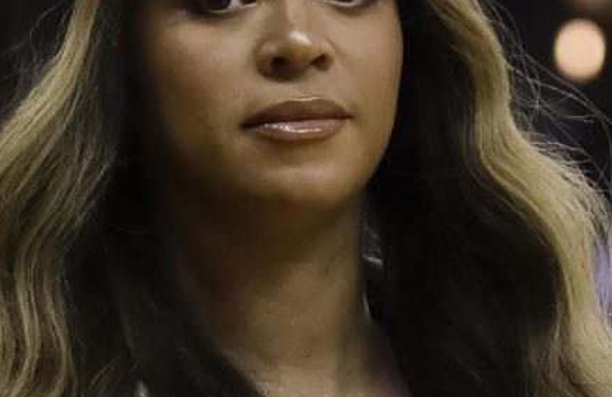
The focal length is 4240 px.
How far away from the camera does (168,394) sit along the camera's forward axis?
4.27 meters

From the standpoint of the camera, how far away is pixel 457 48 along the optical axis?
4.76 metres

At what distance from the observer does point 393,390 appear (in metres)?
4.73

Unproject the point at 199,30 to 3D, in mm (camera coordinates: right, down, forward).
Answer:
(-108, -172, 4331)

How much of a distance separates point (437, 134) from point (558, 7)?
9283 millimetres

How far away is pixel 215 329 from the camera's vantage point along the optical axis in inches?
178

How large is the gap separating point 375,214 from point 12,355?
0.92 m

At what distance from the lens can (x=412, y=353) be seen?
15.8 ft

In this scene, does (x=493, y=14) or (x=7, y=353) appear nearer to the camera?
(x=7, y=353)

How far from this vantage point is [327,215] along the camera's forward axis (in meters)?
4.49

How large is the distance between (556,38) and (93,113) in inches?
389

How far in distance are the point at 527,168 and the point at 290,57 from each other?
563 mm

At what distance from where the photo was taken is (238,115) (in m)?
4.27

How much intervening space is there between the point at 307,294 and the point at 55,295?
1.27 ft

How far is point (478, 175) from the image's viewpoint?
188 inches

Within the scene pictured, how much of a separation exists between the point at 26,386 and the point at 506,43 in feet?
6.38

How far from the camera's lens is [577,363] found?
471cm

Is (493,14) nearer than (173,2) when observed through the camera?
No

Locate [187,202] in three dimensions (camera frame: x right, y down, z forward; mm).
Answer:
(-126, 4, 4492)

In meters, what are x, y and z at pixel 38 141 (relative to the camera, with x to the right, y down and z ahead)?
(-0.27, -0.06, 4.31)

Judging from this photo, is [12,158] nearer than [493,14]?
Yes
